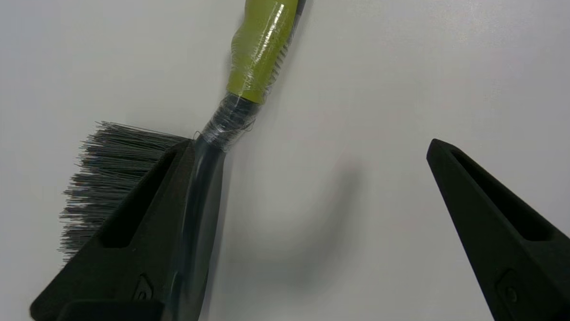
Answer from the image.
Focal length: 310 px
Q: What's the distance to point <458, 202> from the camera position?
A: Around 99 millimetres.
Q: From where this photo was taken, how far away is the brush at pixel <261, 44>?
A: 153 millimetres from the camera.
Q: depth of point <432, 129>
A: It's roughly 179 millimetres from the lens.
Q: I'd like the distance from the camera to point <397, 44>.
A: 173 millimetres, roughly.
